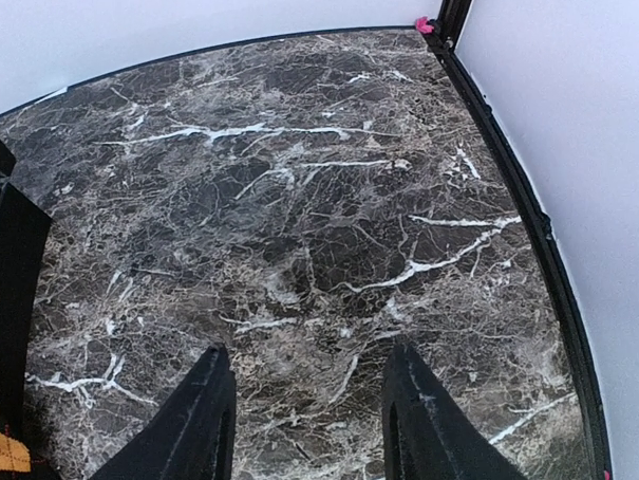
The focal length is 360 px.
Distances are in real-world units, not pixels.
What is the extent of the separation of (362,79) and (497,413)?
358 mm

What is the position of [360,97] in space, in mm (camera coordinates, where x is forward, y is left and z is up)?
(366, -45, 152)

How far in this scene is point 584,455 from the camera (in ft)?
0.748

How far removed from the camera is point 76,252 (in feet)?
0.947

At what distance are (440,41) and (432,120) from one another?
18.7cm

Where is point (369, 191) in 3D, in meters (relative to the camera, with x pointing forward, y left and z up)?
(0.321, -0.045, 0.043)

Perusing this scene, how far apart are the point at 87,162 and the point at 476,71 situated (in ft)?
1.667

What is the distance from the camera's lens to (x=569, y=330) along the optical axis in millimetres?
288

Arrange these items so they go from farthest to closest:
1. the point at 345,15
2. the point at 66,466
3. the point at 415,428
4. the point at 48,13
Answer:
the point at 345,15, the point at 48,13, the point at 66,466, the point at 415,428

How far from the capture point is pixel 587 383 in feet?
0.891

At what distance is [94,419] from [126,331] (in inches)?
3.24

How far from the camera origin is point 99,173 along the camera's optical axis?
323 millimetres

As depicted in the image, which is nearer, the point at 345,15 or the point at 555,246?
the point at 555,246

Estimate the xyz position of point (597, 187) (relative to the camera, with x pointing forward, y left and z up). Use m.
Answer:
(0.282, -0.273, 0.050)

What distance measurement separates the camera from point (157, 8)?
34.5 cm

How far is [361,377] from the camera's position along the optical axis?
0.259m

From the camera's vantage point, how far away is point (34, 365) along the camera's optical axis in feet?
0.802

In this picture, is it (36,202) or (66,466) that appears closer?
(66,466)

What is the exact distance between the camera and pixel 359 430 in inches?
9.58

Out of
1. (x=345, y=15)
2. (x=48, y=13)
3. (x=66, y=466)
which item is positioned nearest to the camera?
(x=66, y=466)

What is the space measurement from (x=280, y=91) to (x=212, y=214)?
15.8cm

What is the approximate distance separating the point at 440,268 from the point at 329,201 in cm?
11.3

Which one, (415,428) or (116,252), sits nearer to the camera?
(415,428)
